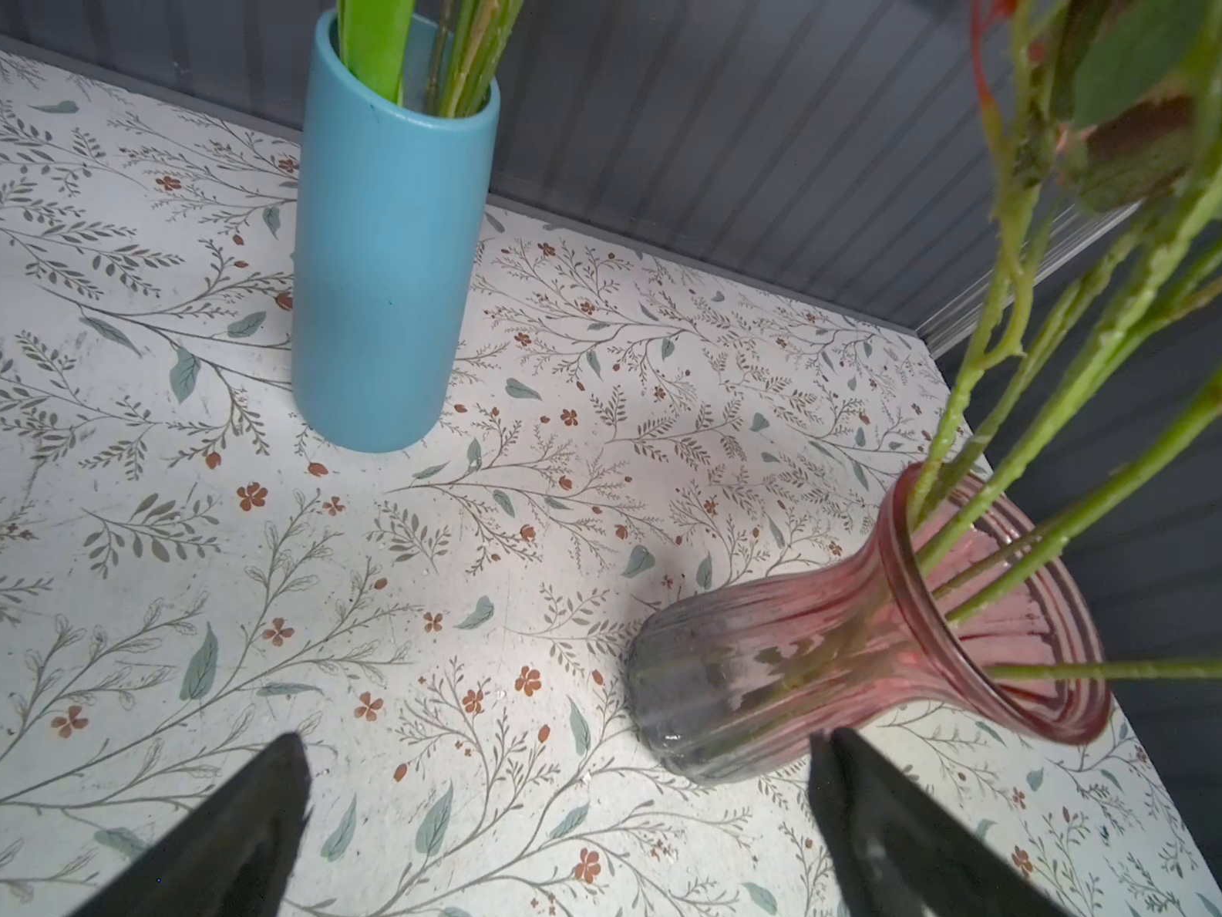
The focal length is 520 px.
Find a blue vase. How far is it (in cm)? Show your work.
Pixel: (384, 264)
Edges: (297, 223), (474, 249)
Span in pixels = sqrt((474 - 297)^2 + (249 - 223)^2) = 179 px
Real span ≈ 8.0 cm
Distance from the camera = focal length * real span / span in pixels = 520 * 8.0 / 179 = 23.2 cm
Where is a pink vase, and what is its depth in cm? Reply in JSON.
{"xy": [768, 665], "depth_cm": 24.2}
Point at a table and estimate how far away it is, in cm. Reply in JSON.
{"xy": [62, 561], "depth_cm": 26.2}
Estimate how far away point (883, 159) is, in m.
0.580
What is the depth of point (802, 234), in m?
0.654
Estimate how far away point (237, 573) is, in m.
0.290
